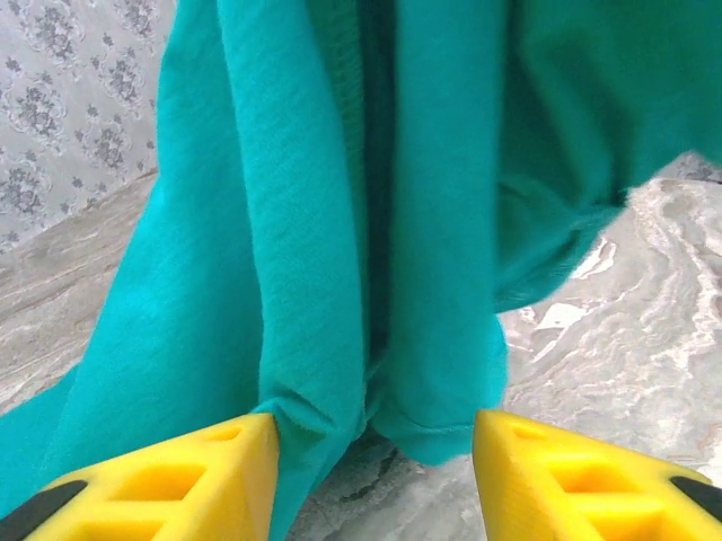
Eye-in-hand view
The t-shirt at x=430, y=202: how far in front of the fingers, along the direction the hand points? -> Around 1.3 cm.
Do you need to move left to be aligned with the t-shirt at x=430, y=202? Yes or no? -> No.
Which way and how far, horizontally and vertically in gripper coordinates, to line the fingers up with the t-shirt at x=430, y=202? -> 1.1 cm right; 4.7 cm up.
